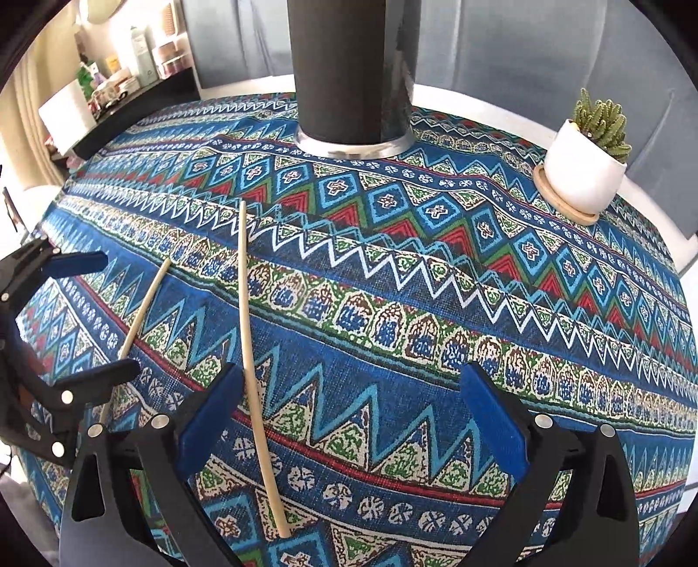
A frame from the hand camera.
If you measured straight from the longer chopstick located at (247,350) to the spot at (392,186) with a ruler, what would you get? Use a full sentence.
As the crow flies, the longer chopstick located at (247,350) to the spot at (392,186) is 14.6 cm.
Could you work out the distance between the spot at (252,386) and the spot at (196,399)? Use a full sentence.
A string stretched from the spot at (252,386) to the spot at (196,399) would measure 3.8 cm.
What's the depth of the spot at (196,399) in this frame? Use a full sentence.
The distance from the camera to the spot at (196,399) is 7.5 cm.
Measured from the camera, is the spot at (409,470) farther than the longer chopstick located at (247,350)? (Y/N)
N.
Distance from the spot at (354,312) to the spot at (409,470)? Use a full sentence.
The segment joining the spot at (409,470) and the spot at (354,312) has a length of 7.9 cm.
